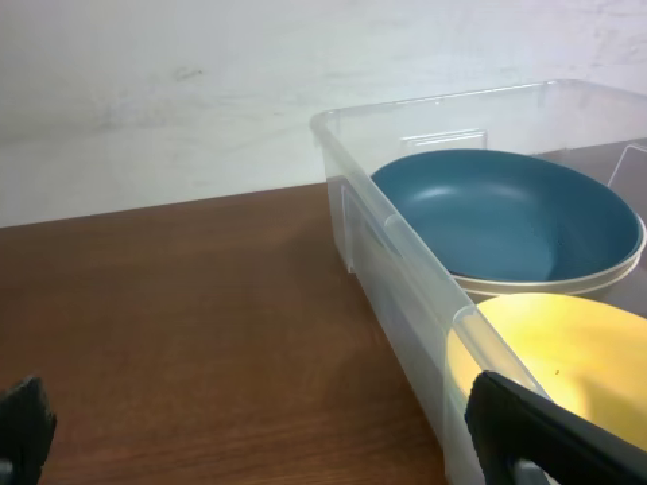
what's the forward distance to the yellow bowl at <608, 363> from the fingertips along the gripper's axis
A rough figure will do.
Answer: The approach-axis offset between the TCP and the yellow bowl at <608, 363> is 122 mm.
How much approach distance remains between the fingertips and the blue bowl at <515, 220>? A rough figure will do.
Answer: The axial distance from the jaws to the blue bowl at <515, 220> is 305 mm.
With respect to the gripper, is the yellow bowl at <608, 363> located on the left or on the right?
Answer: Compared with the jaws, the yellow bowl at <608, 363> is off to the right.
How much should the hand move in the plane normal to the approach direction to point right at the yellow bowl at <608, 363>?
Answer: Aligning the claw with the yellow bowl at <608, 363> in gripper coordinates takes 198 mm to the right and 98 mm down.
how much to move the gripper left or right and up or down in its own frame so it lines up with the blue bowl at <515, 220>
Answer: To center the blue bowl at <515, 220> on the tool axis, the gripper moves 236 mm to the right and 87 mm down.
